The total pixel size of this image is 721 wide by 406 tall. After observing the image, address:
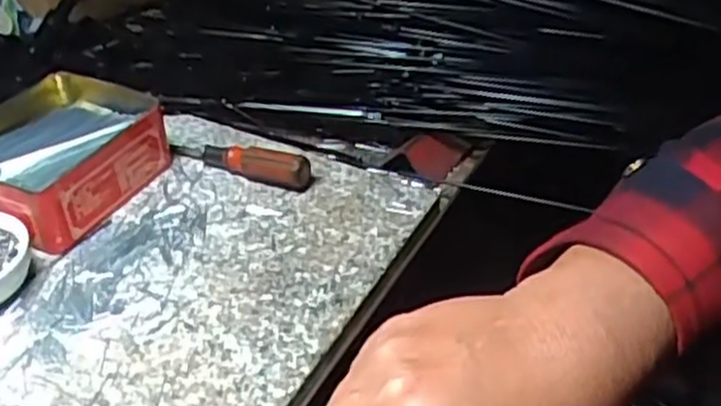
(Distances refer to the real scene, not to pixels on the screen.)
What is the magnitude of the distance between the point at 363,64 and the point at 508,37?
0.12 metres

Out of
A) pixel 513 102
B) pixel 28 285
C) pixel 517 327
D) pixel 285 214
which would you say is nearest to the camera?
pixel 517 327

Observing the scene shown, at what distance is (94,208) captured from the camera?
0.49m

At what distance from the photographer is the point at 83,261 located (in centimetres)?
47.3

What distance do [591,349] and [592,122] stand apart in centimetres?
32.5

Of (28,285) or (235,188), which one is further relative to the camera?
(235,188)

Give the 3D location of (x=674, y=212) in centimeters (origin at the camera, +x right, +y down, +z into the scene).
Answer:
(12.3, 0.4, 29.5)

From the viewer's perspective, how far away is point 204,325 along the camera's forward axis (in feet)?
1.41

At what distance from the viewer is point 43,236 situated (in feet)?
1.55

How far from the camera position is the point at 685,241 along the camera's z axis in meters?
0.28

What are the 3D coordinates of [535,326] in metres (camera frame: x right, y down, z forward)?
(0.061, 0.042, 0.263)

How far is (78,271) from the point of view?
1.524 ft

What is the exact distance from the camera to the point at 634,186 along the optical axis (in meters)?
0.32

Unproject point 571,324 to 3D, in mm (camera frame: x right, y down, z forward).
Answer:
(73, 42, 262)

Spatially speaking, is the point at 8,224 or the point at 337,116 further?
the point at 337,116

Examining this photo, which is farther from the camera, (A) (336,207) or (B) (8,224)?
(A) (336,207)

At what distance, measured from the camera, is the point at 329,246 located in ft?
1.58

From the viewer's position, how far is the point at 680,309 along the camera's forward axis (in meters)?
0.27

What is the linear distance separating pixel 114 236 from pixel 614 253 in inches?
12.88

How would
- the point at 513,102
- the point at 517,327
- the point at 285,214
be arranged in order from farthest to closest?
the point at 513,102
the point at 285,214
the point at 517,327

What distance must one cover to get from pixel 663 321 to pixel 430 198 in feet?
0.87

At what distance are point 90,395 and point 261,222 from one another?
0.510 ft

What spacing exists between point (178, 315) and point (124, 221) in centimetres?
9.9
